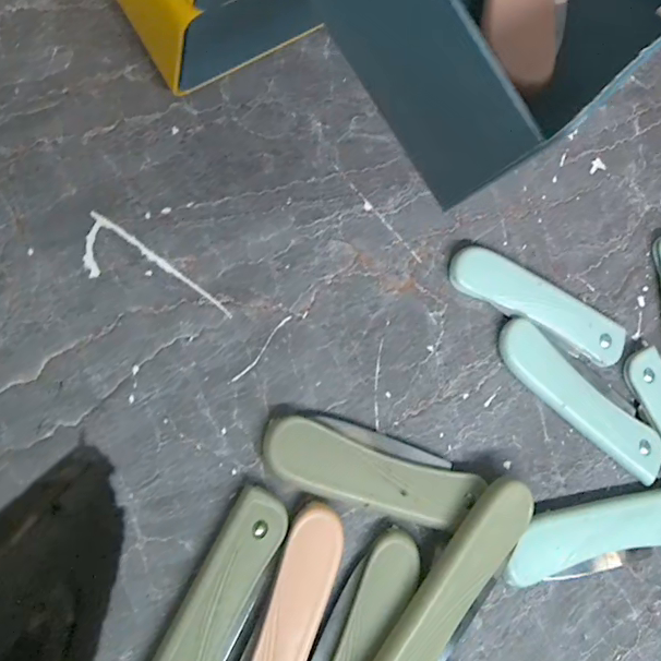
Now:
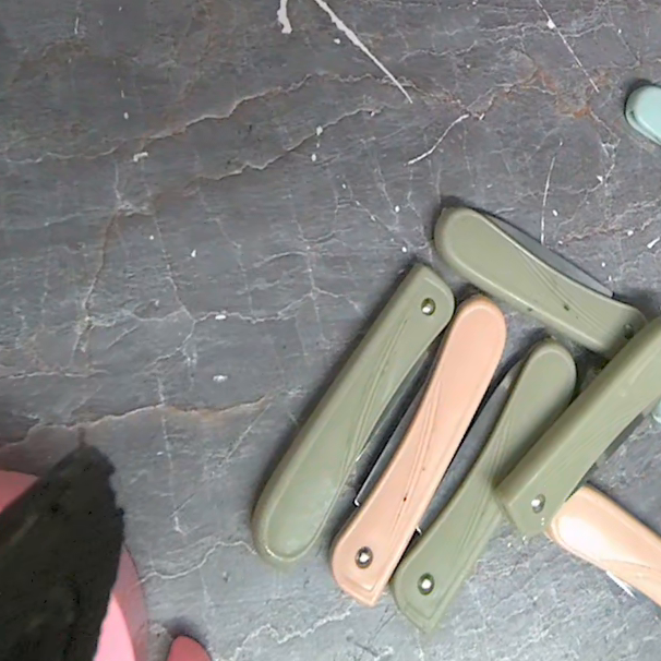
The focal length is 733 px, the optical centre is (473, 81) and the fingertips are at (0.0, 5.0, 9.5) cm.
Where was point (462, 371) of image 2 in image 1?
[300, 588]
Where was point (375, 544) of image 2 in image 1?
out of view
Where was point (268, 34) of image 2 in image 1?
[75, 282]
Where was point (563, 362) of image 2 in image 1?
[405, 551]
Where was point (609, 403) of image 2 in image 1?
[451, 582]
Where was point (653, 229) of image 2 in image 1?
[489, 386]
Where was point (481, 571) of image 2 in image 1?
out of view
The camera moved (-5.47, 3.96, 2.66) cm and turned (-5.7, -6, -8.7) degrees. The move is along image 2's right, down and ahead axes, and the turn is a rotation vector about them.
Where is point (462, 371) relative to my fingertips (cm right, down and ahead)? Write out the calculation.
In image 1: (300, 588)
Lens distortion: small
Corrected for the turn = (300, 588) rotated by (5.7, 6, 8.7) degrees = (324, 454)
Shift in x = 324 − 462 = -138 px
Pixels from centre = 324 − 473 = -149 px
Depth = (focal length × move right − pixels from centre × move ahead) ÷ shift = (733 × (-5.47) − (-149) × 2.66) ÷ (-138) = (-4009.51 − (-396.34)) ÷ (-138) = -3613.17 ÷ (-138) = 26.2 cm
Right of the camera ≈ -0.4 cm
Down from the camera ≈ 9.7 cm
Offset = (right, down, depth) − fingertips = (-0.4, 9.7, 26.2) − (0.0, 5.0, 9.5) = (-0.4, 4.7, 16.7) cm
Between the fingers? no
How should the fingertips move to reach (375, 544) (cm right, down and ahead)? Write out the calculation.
In image 1: out of view, so can't triangulate
Depth ≈ 24.8 cm
Right of the camera ≈ -3.3 cm
Down from the camera ≈ 14.7 cm
Offset = (right, down, depth) − fingertips = (-3.3, 14.7, 24.8) − (0.0, 5.0, 9.5) = (-3.3, 9.7, 15.3) cm
Between the fingers? no
